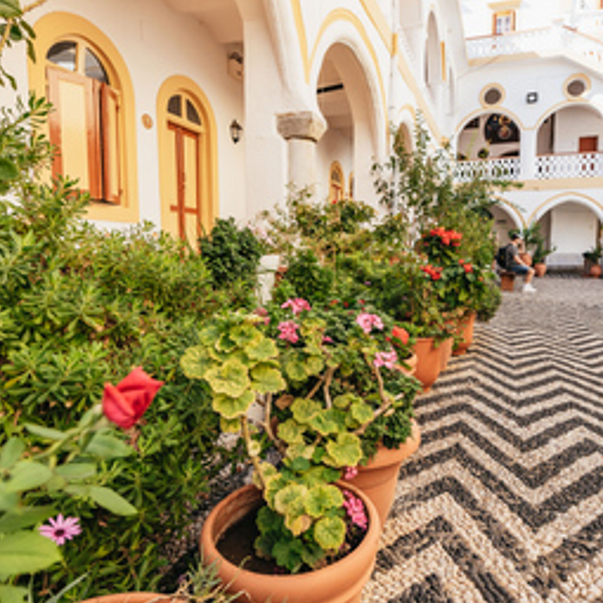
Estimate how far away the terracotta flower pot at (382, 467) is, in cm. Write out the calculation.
Opposite edges: (419, 426), (358, 489)
Physical size ≈ 33.4 cm
Apparent size = √((419 − 358)² + (489 − 426)²) = 88 px
Focal length ≈ 450 px
Depth = focal length × physical size / apparent size = 450 × 33.4 / 88 = 170.8 cm
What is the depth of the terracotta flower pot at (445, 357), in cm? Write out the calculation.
Opposite edges: (447, 337), (442, 372)
Physical size ≈ 28.0 cm
Apparent size = √((447 − 442)² + (372 − 337)²) = 35 px
Depth = focal length × physical size / apparent size = 450 × 28.0 / 35 = 360.0 cm
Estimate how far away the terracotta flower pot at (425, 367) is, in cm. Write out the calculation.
Opposite edges: (425, 337), (428, 389)
Physical size ≈ 37.4 cm
Apparent size = √((428 − 425)² + (389 − 337)²) = 52 px
Depth = focal length × physical size / apparent size = 450 × 37.4 / 52 = 323.7 cm
